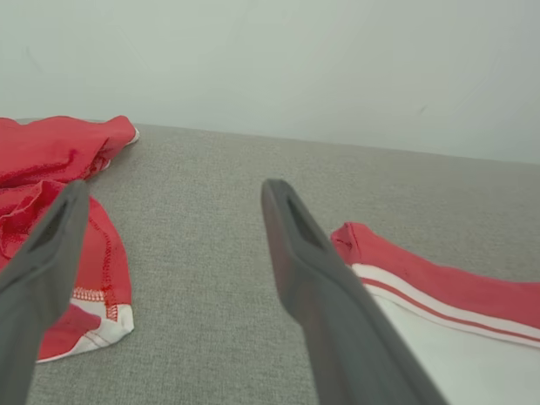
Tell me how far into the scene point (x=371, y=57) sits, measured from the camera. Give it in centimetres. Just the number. 61.9
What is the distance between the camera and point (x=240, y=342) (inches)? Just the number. 9.6
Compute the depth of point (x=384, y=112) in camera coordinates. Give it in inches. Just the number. 26.2
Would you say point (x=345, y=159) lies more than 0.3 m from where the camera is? Yep
